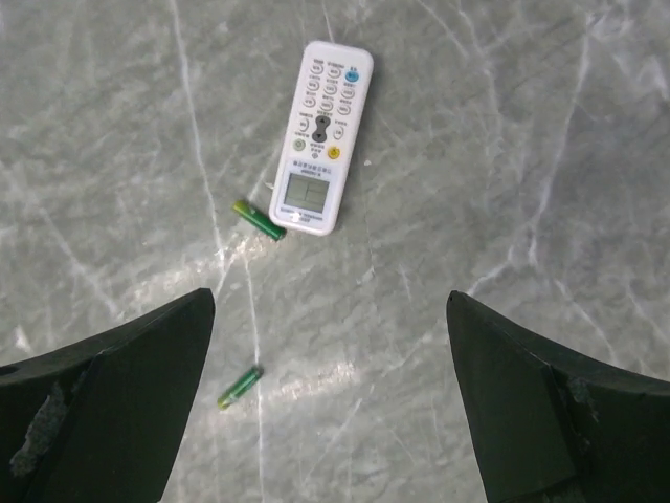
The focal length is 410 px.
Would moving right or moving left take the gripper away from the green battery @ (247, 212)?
right

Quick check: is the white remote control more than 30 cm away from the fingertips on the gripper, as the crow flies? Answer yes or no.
no

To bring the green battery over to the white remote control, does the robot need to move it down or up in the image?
up

